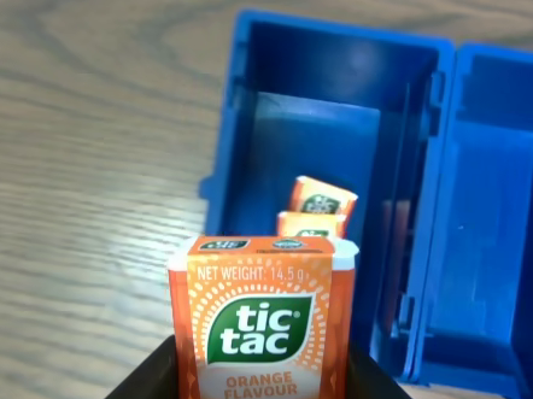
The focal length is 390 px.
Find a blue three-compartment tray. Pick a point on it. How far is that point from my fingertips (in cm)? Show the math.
Where the fingertips would meet: pixel (255, 362), depth ≈ 9.6 cm
Blue three-compartment tray: pixel (481, 138), depth ≈ 24.9 cm
Ahead = object depth - fingertip depth = 24.9 - 9.6 = 15.3 cm
Right of the fingertips ≈ 14.6 cm
Down from the fingertips ≈ -8.7 cm
Straight-line distance = sqrt(ahead^2 + right^2 + down^2) = sqrt(15.3^2 + 14.6^2 + (-8.7)^2) = 22.9 cm
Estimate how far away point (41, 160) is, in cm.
26.1
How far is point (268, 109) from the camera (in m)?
0.253
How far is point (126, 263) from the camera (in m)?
0.256
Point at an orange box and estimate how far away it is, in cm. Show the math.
Position in the image: (261, 288)
Edge pixels: (176, 335), (347, 335)
Size in pixels = 347 - 176 = 171 px
Physical size ≈ 3.1 cm
Distance = focal length * physical size / size in pixels = 390 * 3.1 / 171 = 7.1 cm
